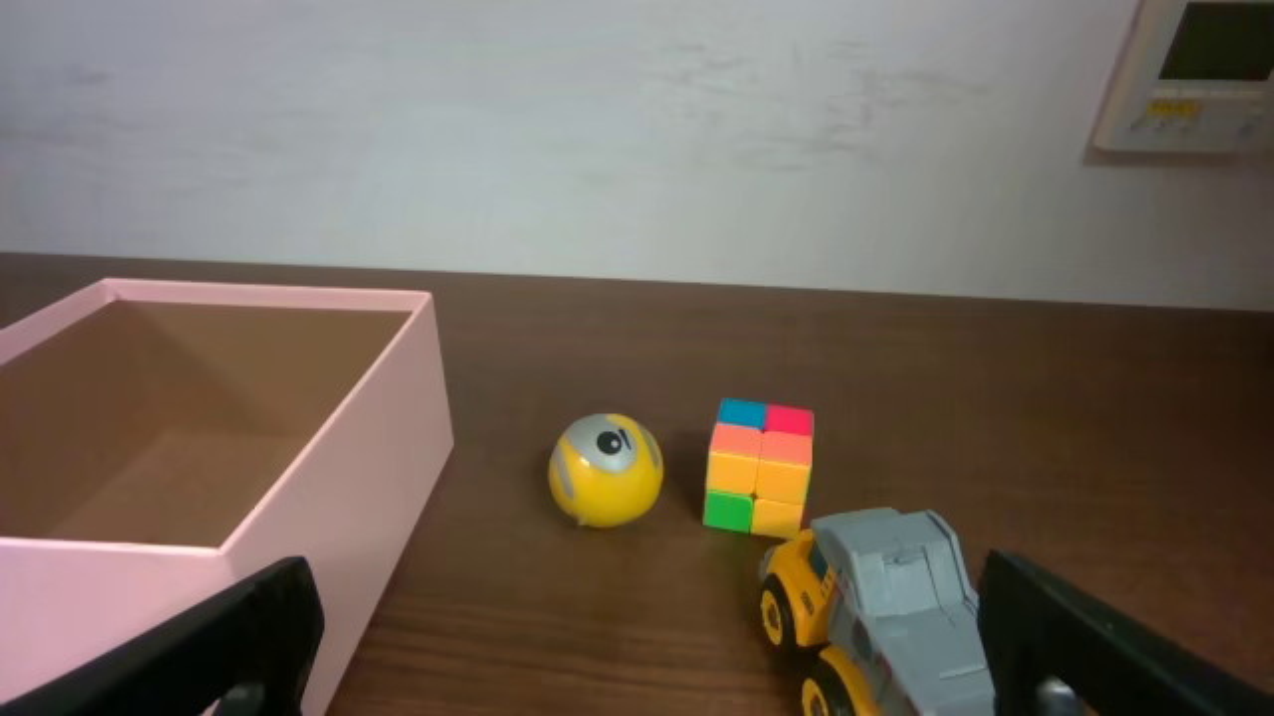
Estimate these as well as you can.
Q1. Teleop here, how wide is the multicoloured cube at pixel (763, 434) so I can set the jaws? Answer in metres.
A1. approx. 0.047 metres

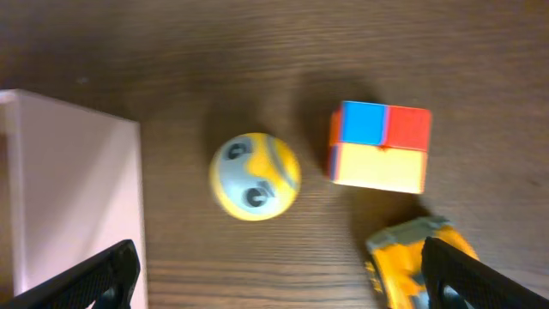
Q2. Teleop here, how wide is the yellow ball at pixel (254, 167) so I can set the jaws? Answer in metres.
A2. approx. 0.057 metres

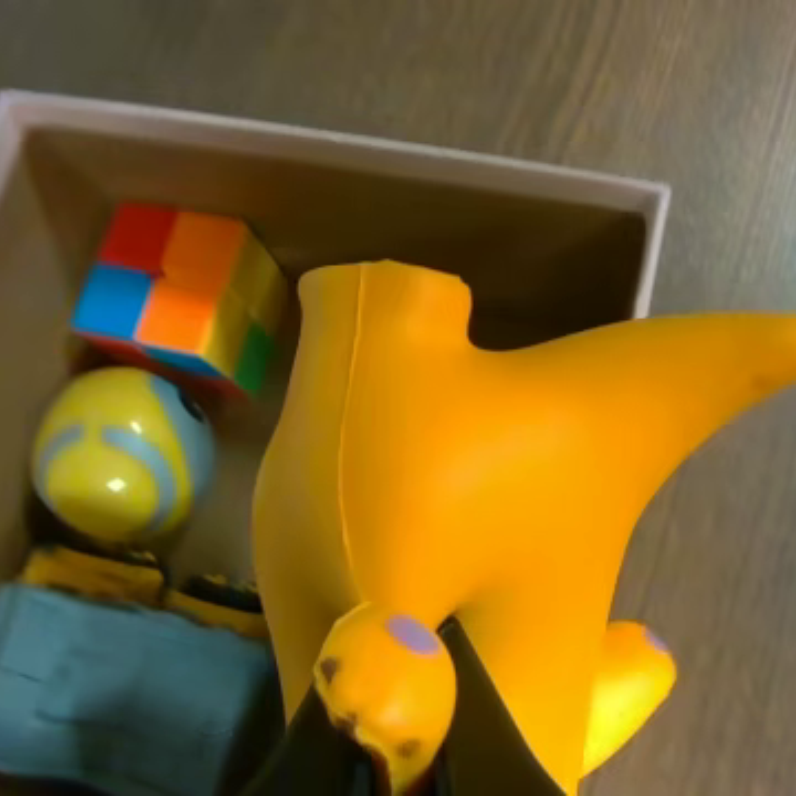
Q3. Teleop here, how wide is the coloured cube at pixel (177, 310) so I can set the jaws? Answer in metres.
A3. approx. 0.063 metres

